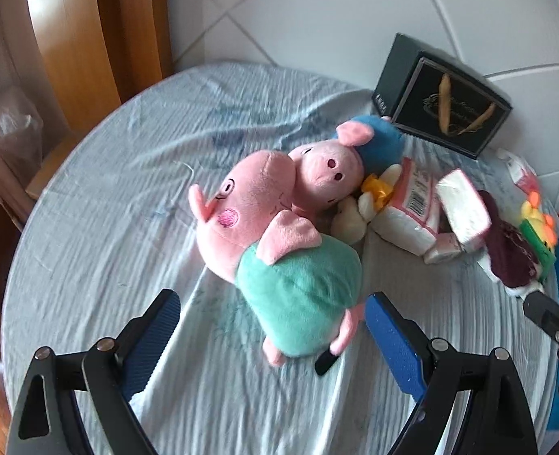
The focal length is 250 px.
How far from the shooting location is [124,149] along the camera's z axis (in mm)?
319

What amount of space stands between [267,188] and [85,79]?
63.6 cm

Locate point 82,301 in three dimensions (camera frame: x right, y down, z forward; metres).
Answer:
(-0.220, 0.085, 0.208)

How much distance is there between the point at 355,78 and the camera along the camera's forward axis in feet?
1.606

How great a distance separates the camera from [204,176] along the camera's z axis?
310 millimetres

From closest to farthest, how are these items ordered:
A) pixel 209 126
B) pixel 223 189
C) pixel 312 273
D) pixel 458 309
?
1. pixel 312 273
2. pixel 223 189
3. pixel 458 309
4. pixel 209 126

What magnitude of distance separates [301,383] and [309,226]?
15.0cm

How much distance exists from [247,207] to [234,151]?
0.169 m

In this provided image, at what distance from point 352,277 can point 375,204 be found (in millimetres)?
96

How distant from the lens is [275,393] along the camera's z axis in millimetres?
198

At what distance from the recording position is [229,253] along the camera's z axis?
207 mm

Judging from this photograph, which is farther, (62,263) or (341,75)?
(341,75)

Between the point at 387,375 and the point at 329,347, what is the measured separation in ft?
0.333

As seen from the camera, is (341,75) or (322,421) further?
(341,75)

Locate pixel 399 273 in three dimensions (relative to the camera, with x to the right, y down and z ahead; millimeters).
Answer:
(147, 56, 277)

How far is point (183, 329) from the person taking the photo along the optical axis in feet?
0.709

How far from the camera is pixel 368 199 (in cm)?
23.8

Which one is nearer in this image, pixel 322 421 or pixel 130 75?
pixel 322 421

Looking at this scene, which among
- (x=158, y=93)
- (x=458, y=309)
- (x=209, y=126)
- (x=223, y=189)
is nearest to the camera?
(x=223, y=189)

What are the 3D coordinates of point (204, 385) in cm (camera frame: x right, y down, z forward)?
(-6.9, 14.9, 19.4)

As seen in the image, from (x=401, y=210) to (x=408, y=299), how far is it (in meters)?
0.107

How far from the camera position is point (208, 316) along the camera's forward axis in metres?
0.227

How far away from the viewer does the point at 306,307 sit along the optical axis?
17.4 centimetres
